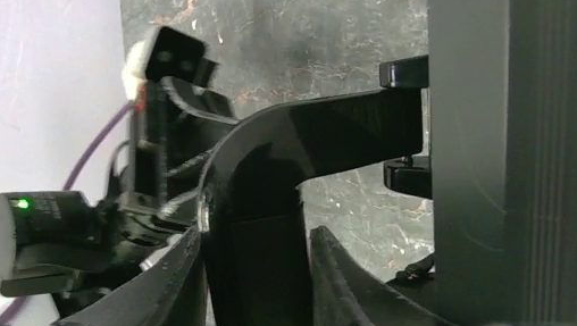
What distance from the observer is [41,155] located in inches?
26.41

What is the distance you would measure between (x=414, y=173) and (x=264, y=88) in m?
0.291

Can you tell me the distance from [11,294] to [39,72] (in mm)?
409

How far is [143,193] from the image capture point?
27.5 cm

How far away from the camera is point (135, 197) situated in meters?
0.271

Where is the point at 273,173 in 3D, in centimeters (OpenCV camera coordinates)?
(-0.4, 0.3, 12.1)

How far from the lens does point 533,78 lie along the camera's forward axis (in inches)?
3.23

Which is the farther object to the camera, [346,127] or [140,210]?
[140,210]

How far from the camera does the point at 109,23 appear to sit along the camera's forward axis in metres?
0.638

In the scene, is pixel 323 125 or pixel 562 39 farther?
pixel 323 125

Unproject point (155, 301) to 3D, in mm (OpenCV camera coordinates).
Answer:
(-24, 25, 86)

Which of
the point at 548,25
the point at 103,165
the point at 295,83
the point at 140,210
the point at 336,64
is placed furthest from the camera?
the point at 103,165

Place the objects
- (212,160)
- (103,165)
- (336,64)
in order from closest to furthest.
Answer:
(212,160) → (336,64) → (103,165)

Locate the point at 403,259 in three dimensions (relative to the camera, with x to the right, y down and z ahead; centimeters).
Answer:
(7.6, 6.4, 32.7)

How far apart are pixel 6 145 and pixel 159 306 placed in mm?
658

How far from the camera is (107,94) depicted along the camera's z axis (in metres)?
0.697

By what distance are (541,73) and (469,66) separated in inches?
0.43

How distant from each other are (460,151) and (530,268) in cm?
2.3

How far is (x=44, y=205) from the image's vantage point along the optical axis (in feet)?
0.992

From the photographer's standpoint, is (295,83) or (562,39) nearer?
(562,39)

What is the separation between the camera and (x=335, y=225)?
1.225ft

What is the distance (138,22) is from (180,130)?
1.067 ft

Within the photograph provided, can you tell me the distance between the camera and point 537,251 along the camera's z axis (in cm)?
8.7
